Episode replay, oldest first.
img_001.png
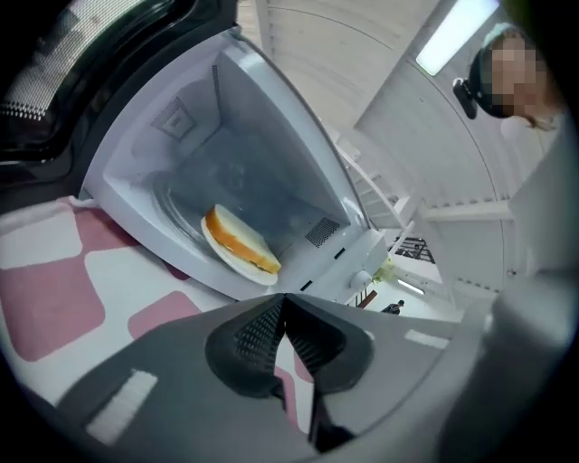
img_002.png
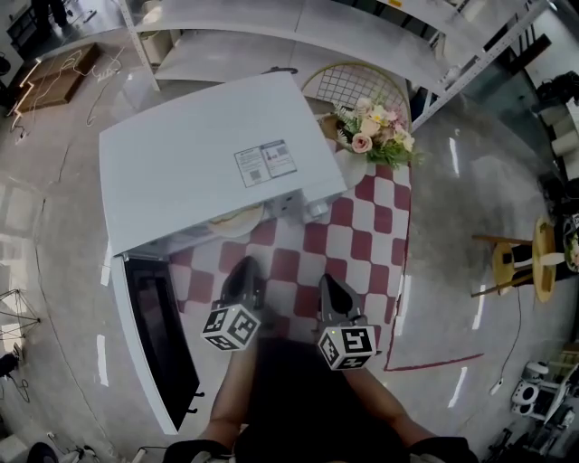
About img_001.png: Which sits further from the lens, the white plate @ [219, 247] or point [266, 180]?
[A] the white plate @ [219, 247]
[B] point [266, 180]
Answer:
[B]
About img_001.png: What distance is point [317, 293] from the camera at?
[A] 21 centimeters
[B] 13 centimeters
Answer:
[A]
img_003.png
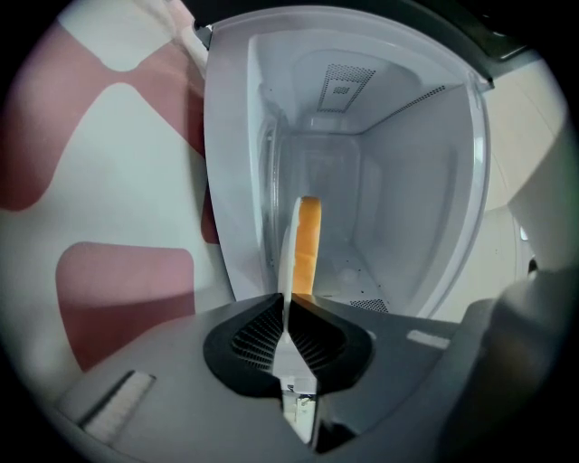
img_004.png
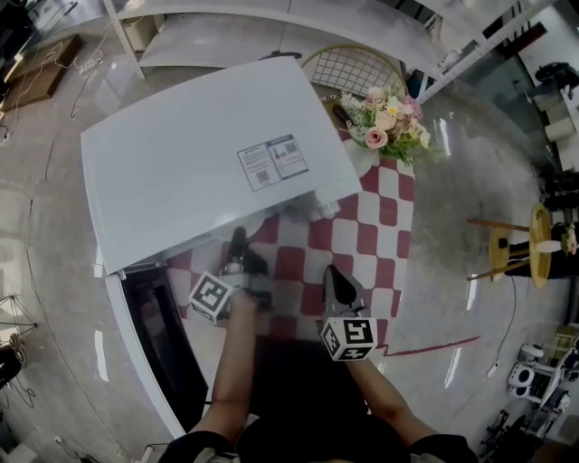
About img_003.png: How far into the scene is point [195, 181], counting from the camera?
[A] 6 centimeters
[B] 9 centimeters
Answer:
[B]
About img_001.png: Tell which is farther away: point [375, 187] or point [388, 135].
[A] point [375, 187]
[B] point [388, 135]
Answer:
[B]
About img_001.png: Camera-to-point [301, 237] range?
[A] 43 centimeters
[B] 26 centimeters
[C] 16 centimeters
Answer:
[B]
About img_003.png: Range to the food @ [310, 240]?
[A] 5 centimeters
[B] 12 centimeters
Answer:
[B]
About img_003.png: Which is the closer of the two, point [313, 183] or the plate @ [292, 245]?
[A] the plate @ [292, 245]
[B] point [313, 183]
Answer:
[A]
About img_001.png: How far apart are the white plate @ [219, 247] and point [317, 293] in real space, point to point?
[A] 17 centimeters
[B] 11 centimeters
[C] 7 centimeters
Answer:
[A]
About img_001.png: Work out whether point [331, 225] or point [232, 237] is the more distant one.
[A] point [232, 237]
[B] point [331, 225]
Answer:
[B]
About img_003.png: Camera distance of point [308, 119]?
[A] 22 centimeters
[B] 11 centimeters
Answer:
[A]
